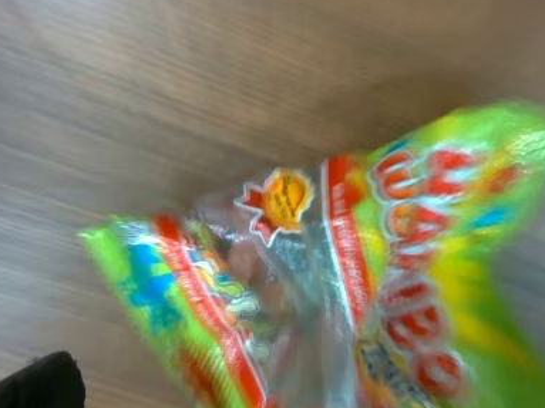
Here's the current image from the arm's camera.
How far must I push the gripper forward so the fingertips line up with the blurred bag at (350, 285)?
6.6 cm
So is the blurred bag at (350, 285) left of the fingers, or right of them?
Right
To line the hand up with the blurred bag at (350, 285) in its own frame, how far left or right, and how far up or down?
1.0 cm right; 2.3 cm down
